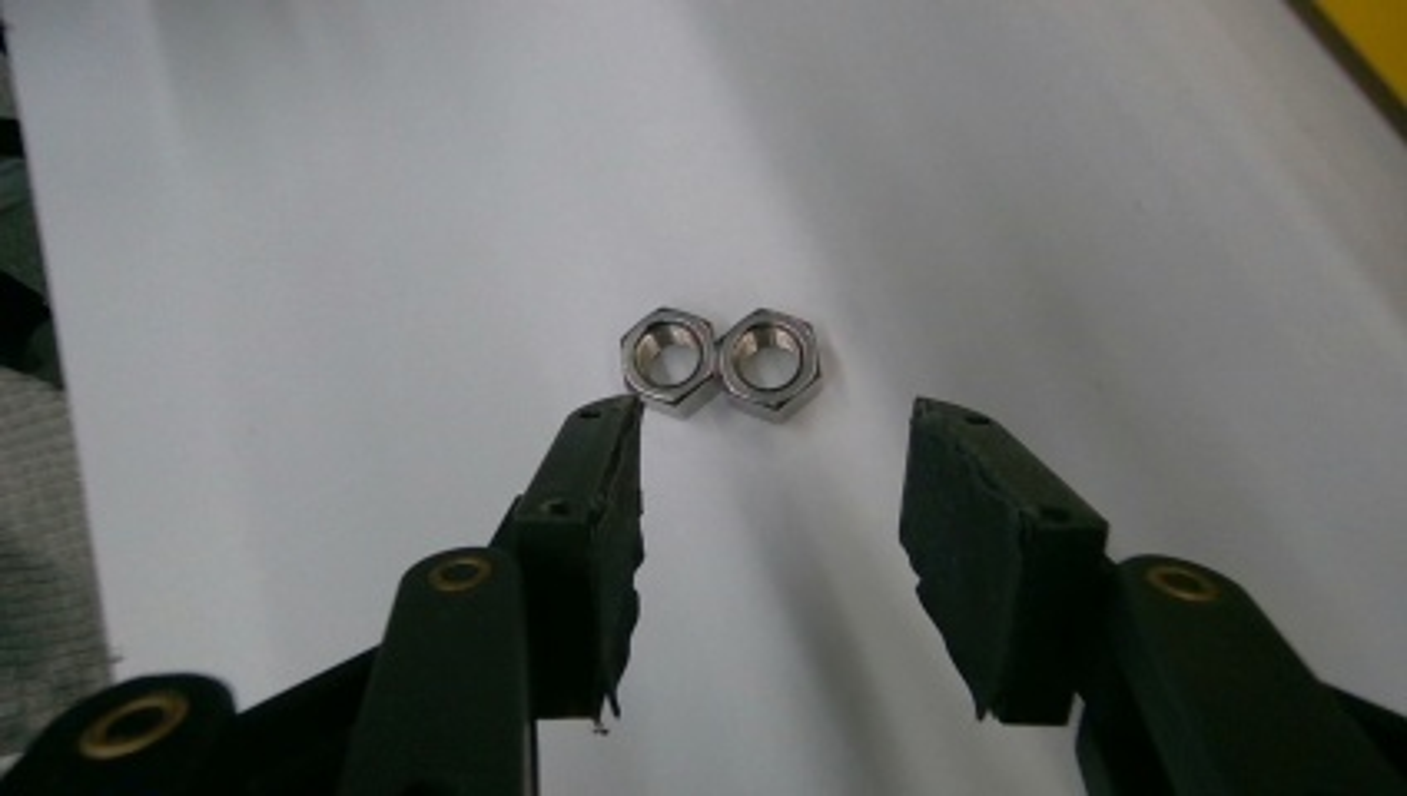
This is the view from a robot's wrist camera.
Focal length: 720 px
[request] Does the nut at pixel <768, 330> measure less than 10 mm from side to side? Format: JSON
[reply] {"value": false}
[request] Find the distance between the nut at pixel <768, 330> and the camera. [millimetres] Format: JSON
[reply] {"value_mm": 160}
